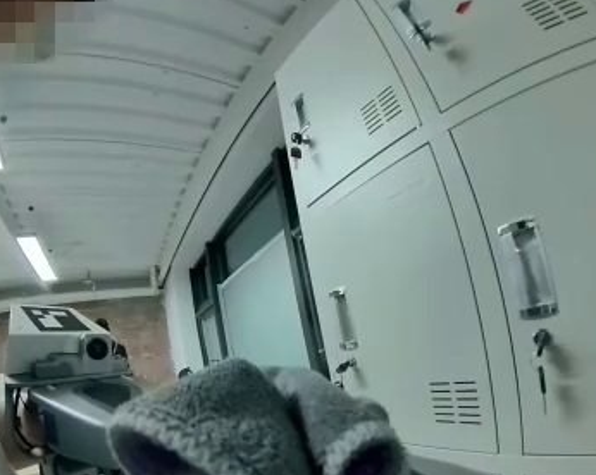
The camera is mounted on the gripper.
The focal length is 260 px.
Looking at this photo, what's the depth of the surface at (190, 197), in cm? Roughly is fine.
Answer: The distance between the lens and the surface at (190, 197) is 279 centimeters.
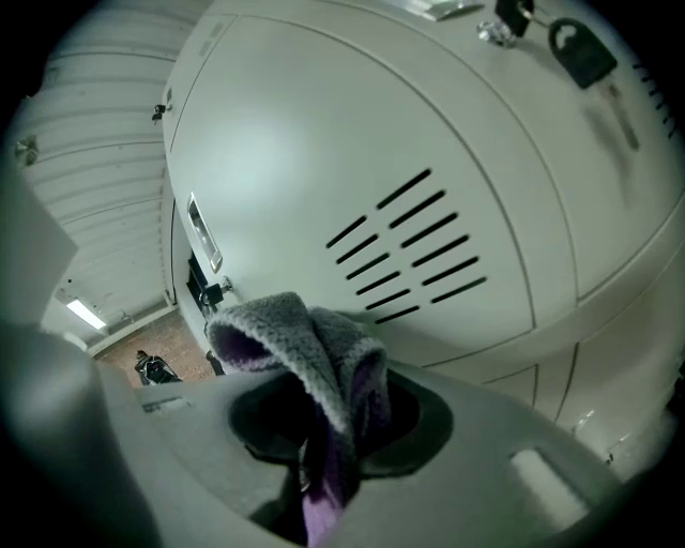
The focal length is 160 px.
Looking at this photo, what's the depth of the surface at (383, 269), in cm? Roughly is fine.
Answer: The distance between the lens and the surface at (383, 269) is 8 centimeters.
